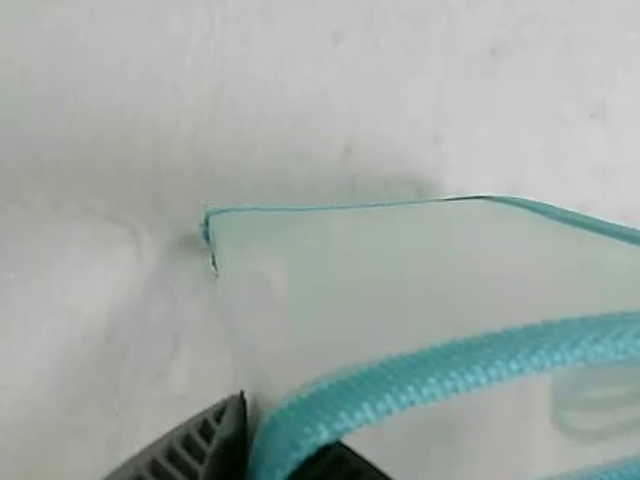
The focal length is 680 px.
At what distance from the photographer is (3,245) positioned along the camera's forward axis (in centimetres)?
30.3

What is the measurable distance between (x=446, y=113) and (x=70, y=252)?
18.1cm

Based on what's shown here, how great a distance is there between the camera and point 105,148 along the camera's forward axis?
1.028ft

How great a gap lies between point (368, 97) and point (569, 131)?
92mm

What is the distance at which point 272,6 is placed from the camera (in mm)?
328

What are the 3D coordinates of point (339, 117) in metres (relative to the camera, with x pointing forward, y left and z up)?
(0.319, -0.009, 0.056)

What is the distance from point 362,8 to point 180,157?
0.110 m

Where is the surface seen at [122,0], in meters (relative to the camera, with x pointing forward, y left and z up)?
(0.326, 0.093, 0.113)

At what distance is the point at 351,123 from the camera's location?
31.8cm

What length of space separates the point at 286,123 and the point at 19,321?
0.149 meters

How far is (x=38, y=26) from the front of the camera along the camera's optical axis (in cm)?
32.3

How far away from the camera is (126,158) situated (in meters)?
0.313

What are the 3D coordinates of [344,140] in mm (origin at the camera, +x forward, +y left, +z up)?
(316, -11, 45)

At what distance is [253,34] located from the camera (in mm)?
325

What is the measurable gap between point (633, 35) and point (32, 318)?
0.987 ft

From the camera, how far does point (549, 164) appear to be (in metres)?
0.317

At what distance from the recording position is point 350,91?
1.053 feet

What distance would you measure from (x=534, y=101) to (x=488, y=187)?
46 millimetres
